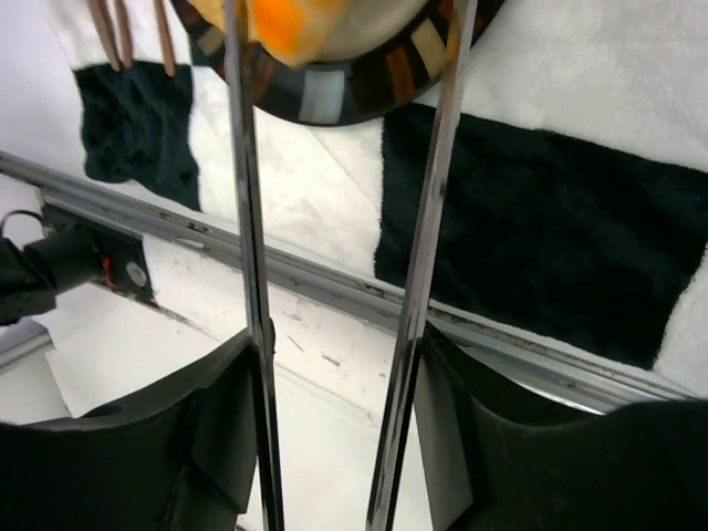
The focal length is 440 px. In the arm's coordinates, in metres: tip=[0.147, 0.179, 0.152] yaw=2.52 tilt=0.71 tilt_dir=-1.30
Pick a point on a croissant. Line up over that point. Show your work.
Croissant: pixel (291, 20)
Spot straight below the gripper: (467, 225)
Gap right in the picture ~ -0.063 m
Gap up in the picture ~ 0.097 m
Picture right, in the arm's axes = (cos(yaw), sin(yaw)) = (cos(2.52), sin(2.52)) = (-0.813, 0.582)
Picture up, in the arm's axes = (-sin(yaw), cos(yaw)) = (-0.582, -0.813)
Move = gap right * picture right + gap up * picture up = -0.063 * (-0.813, 0.582) + 0.097 * (-0.582, -0.813) = (-0.005, -0.116) m
Target = tip + move = (0.147, 0.179) + (-0.005, -0.116) = (0.142, 0.063) m
Length of the move = sqrt((-0.005)**2 + (-0.116)**2) = 0.116 m
Lined up before the move (within 0.02 m)? 0.116 >= 0.02, so no
